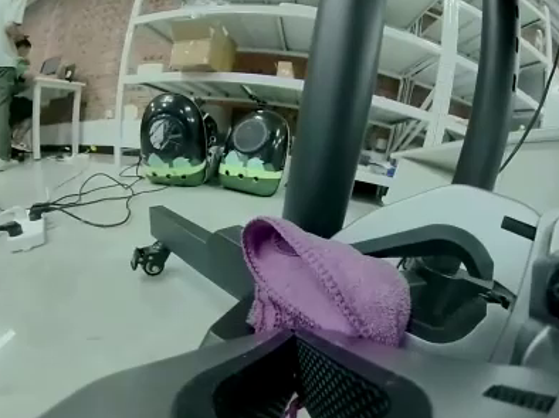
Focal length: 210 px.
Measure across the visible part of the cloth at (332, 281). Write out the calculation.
Actual span ≈ 7.3 cm
Edge pixels: (253, 277), (408, 286)
Span in the image = sqrt((408 - 253)^2 + (286 - 277)^2) = 155 px
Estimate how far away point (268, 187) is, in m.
0.962
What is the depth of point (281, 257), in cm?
10.2
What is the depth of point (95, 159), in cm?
143.7
